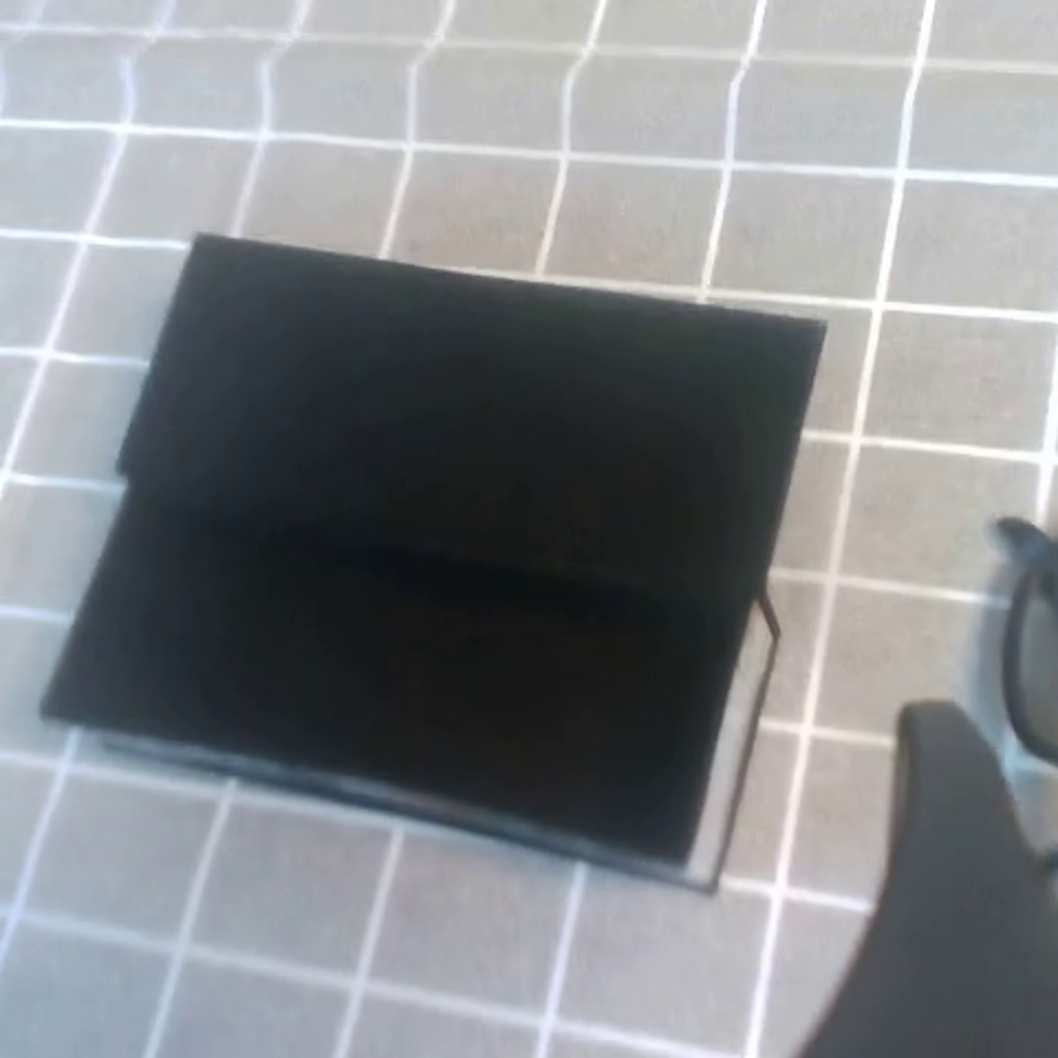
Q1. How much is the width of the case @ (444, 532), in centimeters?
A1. 16.8 centimeters.

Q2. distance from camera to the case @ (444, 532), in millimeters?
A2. 316 millimeters.

